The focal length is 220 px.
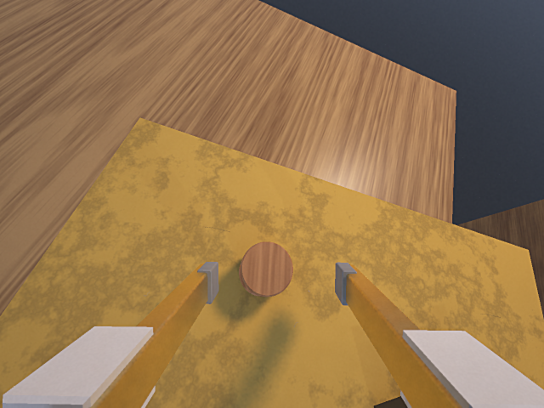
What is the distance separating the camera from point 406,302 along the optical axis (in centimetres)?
20.3

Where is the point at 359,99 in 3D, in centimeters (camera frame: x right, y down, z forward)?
(11.8, -14.2, 29.9)

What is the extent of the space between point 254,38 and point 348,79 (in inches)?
5.62

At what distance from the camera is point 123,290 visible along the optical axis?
0.546 feet

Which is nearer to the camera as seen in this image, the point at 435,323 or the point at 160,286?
the point at 160,286

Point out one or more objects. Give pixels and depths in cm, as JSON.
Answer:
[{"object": "cylinder", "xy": [266, 269], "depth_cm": 16.2}]

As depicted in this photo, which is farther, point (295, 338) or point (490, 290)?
point (490, 290)

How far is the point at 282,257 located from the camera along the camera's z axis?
0.548 feet

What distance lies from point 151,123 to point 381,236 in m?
0.259

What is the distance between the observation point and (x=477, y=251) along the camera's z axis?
23.8cm

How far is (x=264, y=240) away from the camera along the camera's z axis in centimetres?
20.0

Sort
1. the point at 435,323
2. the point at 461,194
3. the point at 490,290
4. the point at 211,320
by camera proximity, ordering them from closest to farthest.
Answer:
the point at 211,320 → the point at 435,323 → the point at 490,290 → the point at 461,194

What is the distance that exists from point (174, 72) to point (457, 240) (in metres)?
0.368

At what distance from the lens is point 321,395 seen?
16.4 cm

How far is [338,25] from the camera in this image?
1565mm

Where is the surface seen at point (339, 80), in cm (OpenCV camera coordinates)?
(9.3, -17.1, 30.6)

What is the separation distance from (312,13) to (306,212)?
75.95 inches

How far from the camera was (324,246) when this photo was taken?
20.8cm
